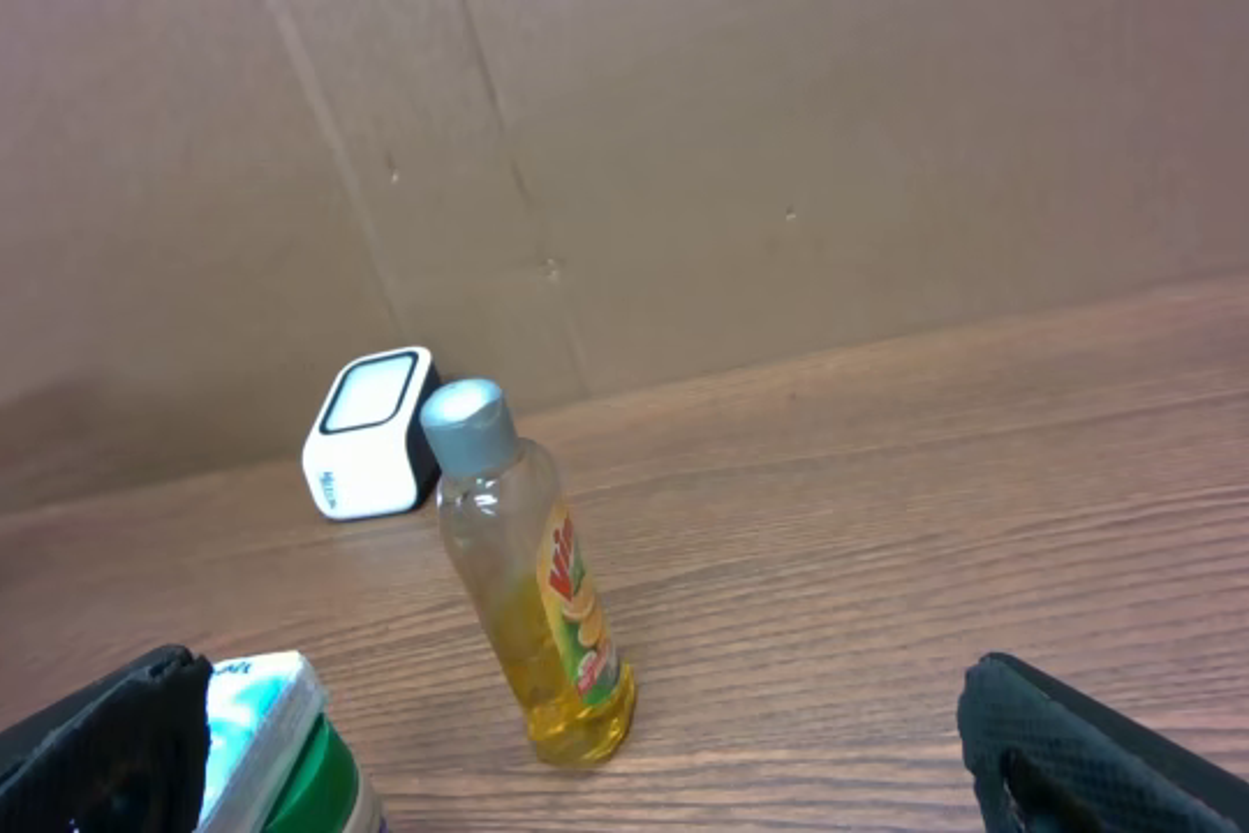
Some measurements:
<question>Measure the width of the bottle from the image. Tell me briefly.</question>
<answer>The width across the bottle works out to 4.6 centimeters.</answer>
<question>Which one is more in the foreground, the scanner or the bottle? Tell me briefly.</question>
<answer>Of the bottle and the scanner, the one nearer the lens is the bottle.</answer>
